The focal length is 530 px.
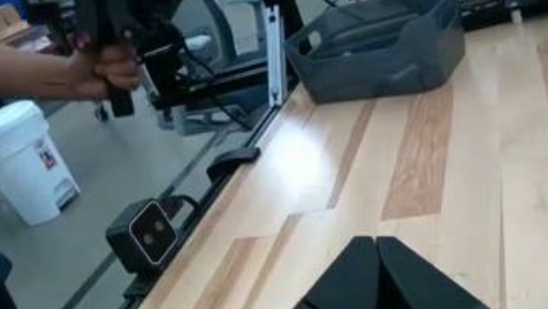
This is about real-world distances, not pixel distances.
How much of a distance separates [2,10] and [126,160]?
1.183m

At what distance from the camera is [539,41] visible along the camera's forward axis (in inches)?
22.73

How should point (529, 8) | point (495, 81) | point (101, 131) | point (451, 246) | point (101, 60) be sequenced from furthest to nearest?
point (101, 131)
point (529, 8)
point (101, 60)
point (495, 81)
point (451, 246)

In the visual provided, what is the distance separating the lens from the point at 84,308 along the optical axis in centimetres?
204.7

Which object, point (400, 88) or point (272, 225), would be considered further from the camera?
point (400, 88)

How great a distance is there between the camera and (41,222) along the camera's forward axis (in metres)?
3.029

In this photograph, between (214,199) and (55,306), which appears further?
(55,306)

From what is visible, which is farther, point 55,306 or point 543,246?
point 55,306

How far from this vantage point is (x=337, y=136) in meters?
0.559

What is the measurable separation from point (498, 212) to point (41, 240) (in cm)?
282.3

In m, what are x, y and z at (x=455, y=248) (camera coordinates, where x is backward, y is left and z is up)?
(-0.335, -0.120, -0.062)

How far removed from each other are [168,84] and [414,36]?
486 mm

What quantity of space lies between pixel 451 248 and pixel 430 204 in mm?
58

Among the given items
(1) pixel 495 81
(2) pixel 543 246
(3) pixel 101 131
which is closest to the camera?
(2) pixel 543 246

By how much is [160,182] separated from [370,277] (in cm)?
289.4

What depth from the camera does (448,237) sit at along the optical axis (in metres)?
0.348

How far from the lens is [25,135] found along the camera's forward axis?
9.597ft

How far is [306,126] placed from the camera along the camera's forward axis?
61.4 cm

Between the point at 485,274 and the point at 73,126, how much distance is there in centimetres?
467.8

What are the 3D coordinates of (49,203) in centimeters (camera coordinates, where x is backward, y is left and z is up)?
(-300.3, 122.4, -26.9)

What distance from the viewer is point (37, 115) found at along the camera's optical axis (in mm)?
3037

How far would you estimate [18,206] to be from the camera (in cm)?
299.9

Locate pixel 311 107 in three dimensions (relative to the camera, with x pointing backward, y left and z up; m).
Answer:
(-0.666, -0.049, 0.059)
